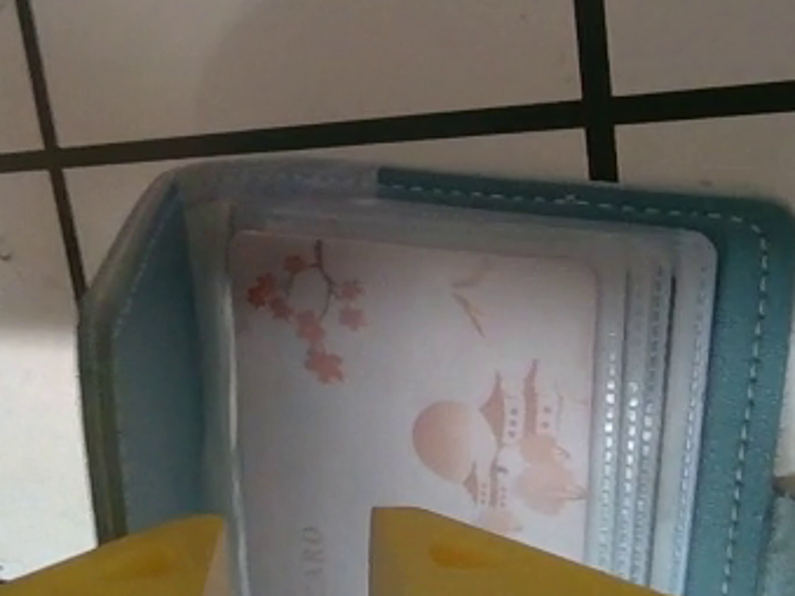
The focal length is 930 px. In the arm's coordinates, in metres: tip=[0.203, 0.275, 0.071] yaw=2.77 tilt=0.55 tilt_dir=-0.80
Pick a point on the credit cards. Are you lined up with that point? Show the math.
Credit cards: at (432, 421)
Spot straight below the gripper: (463, 380)
Error right in the picture ≈ -0.004 m
Error up in the picture ≈ -0.008 m
Picture right, in the arm's axes = (cos(yaw), sin(yaw)) = (cos(2.77), sin(2.77)) = (-0.932, 0.363)
Picture up, in the arm's axes = (-sin(yaw), cos(yaw)) = (-0.363, -0.932)
Move = error right * picture right + error up * picture up = -0.004 * (-0.932, 0.363) + (-0.008) * (-0.363, -0.932) = (0.007, 0.006) m
Goal = tip + move = (0.203, 0.275) + (0.007, 0.006) = (0.210, 0.281) m
Length of the move = sqrt(0.007^2 + 0.006^2) = 0.009 m
Lined up (within 0.02 m)? 0.009 < 0.02, so yes
